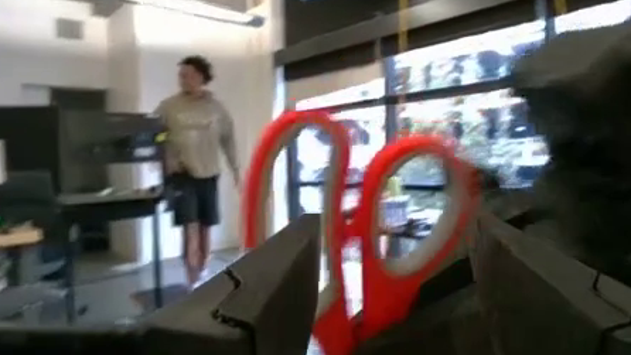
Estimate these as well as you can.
is the point at [613, 55] closer than 0.2 ft to the camera
No.

Is it the point at [228, 348] or the point at [408, 94] that's farther from the camera?
point at [408, 94]

Tell me which of the point at [572, 241] and the point at [118, 48] sits nearer to the lens.
point at [572, 241]

How far away from the viewer does the point at [105, 74] sit, in feet? Just the number.
16.0

How far away does the point at [319, 68] sit from the point where this was shot, in feet? Just the number.
15.1

Between the point at [319, 68] and the point at [572, 241], how far is it, in feet? Just the number.
15.1

I'm wondering how far the point at [613, 55] is from the point at [228, 348]. Use feet. Just the number.
0.5

